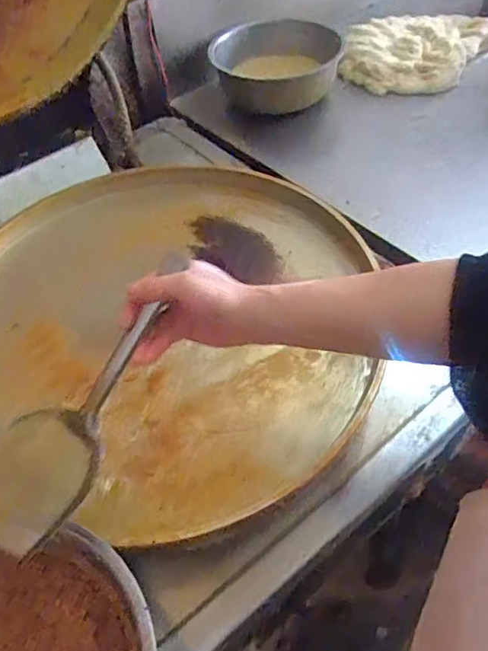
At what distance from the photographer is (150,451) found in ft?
1.751

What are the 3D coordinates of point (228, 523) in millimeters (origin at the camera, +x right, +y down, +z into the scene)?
(-15, 176, 463)

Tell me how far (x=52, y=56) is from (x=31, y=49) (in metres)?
0.036

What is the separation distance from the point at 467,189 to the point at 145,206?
593 mm

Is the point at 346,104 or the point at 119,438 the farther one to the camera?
the point at 346,104

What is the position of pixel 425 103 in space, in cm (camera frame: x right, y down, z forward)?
(34.7, -42.5, 100.0)

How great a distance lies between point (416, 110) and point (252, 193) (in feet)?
1.411

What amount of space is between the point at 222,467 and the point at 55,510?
6.70 inches

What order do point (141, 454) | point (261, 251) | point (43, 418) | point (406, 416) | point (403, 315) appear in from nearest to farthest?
point (403, 315) → point (43, 418) → point (141, 454) → point (406, 416) → point (261, 251)

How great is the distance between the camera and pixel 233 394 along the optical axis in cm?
58.0

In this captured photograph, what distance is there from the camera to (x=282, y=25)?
1.025 metres

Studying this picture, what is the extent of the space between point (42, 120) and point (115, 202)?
20.7 centimetres

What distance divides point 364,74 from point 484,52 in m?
0.284

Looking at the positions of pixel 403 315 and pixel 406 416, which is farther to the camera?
pixel 406 416

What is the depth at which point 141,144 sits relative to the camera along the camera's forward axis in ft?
3.287

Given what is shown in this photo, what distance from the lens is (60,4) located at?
73.0cm

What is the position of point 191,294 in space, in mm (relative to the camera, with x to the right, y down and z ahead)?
(-43, -25, 417)

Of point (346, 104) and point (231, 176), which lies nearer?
point (231, 176)

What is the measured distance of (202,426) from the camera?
556 mm

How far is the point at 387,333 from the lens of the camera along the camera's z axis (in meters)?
0.406

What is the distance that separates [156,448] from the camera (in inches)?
21.15

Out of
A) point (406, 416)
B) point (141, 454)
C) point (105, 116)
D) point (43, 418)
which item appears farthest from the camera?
point (105, 116)

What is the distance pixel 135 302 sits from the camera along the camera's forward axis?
0.424m
